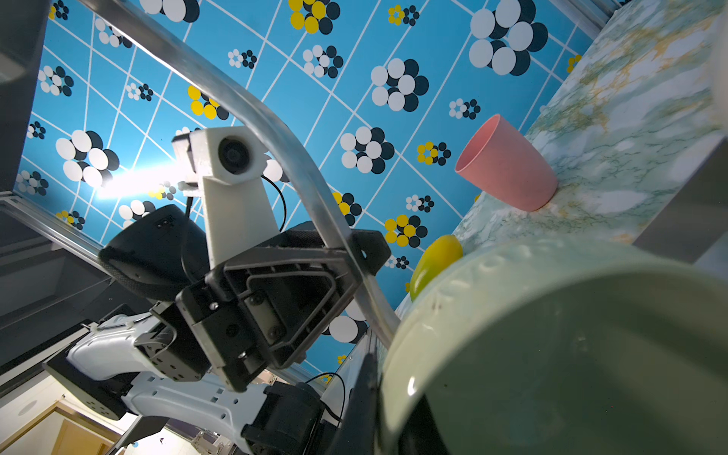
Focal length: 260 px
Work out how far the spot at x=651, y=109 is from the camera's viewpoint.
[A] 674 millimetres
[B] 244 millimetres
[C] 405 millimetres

B

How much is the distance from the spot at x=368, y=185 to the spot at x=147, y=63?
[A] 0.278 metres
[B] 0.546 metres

B

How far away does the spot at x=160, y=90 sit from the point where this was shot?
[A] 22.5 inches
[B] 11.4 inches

A

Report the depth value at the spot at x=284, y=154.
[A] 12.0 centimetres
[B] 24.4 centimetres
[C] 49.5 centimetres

A

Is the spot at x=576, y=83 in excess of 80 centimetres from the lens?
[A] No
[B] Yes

A

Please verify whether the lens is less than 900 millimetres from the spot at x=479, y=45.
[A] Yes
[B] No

A

